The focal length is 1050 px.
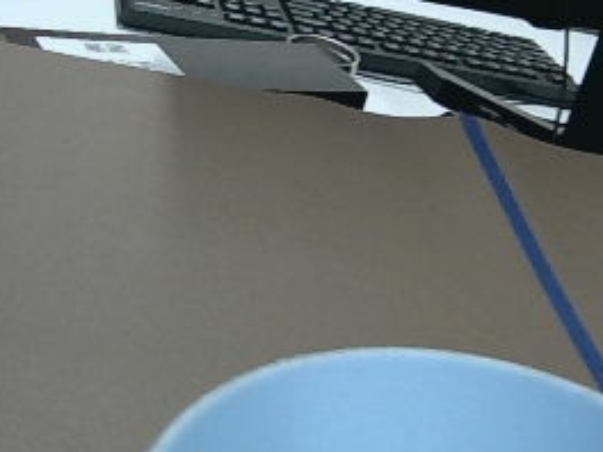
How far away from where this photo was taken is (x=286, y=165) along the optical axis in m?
0.490

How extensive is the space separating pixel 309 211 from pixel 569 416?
254 millimetres

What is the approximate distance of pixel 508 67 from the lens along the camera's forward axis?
0.971 m

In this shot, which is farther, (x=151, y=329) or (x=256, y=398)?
(x=151, y=329)

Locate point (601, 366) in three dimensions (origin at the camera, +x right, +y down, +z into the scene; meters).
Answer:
(0.116, 0.054, 0.410)

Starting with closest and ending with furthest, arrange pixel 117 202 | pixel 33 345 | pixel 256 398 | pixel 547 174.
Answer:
1. pixel 256 398
2. pixel 33 345
3. pixel 117 202
4. pixel 547 174

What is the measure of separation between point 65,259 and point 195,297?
4.9 centimetres

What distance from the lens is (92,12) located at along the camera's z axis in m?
0.874

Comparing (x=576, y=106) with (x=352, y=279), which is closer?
(x=352, y=279)

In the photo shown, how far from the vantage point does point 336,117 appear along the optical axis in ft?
1.808

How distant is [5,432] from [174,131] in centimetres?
21.6

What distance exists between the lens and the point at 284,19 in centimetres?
92.7

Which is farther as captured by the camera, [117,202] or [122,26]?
[122,26]

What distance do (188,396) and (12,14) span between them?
0.572 metres

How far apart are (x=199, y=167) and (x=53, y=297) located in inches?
4.89

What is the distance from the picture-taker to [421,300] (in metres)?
0.418

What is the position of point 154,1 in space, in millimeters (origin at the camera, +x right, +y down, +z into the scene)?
(-126, -192, 890)

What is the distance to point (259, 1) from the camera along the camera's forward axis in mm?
968

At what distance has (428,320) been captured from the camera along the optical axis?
0.405 meters

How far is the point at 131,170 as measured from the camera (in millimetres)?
448

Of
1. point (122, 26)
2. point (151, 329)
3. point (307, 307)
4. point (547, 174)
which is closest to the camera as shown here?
point (151, 329)

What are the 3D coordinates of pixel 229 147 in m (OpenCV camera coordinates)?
(-0.034, -0.037, 0.491)

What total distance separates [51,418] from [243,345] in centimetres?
7.6
